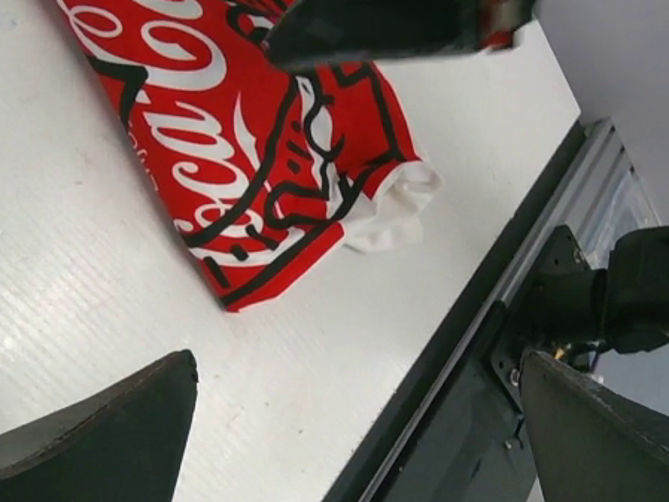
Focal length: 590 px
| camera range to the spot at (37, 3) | 29.7 centimetres |
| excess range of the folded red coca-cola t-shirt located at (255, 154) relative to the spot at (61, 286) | 4.3 centimetres |
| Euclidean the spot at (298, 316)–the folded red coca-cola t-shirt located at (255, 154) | 10.1 centimetres |
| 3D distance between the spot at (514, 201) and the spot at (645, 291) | 15.7 centimetres |
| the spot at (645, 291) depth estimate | 41.6 centimetres |
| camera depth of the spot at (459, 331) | 46.0 centimetres |
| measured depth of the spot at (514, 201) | 53.9 centimetres |
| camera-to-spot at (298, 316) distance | 35.8 centimetres |
